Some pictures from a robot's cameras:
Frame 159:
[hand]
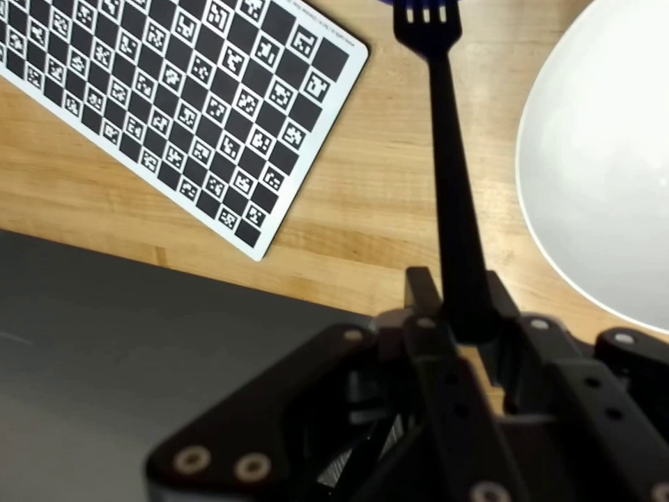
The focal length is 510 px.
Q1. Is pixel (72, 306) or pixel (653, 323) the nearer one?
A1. pixel (653, 323)

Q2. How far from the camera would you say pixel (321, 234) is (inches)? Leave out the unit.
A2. 15.5

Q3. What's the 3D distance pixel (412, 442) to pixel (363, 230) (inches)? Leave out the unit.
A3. 11.4

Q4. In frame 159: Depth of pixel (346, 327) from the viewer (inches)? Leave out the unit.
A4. 4.8

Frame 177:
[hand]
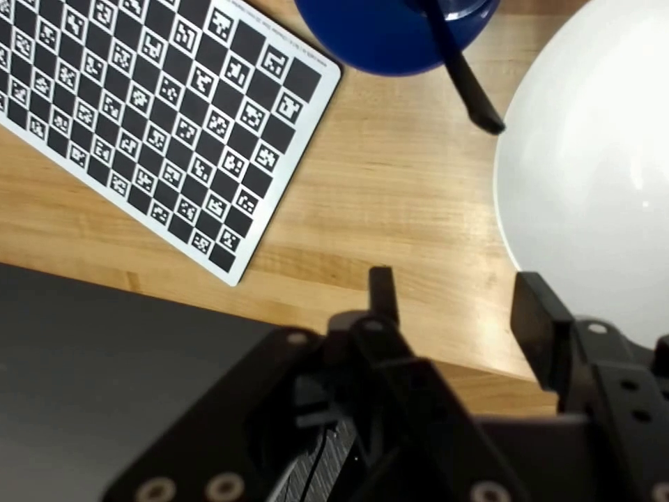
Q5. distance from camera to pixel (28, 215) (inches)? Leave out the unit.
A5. 19.4

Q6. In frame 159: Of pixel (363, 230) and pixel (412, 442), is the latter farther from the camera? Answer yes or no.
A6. No

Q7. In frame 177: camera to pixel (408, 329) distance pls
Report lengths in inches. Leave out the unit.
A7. 14.5

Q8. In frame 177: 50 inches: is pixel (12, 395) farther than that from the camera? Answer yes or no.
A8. No

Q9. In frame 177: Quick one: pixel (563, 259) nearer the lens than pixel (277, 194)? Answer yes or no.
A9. Yes

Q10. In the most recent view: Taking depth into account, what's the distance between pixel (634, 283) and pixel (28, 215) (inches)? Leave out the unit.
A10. 19.7

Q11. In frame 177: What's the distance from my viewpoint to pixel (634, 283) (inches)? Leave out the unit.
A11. 9.5

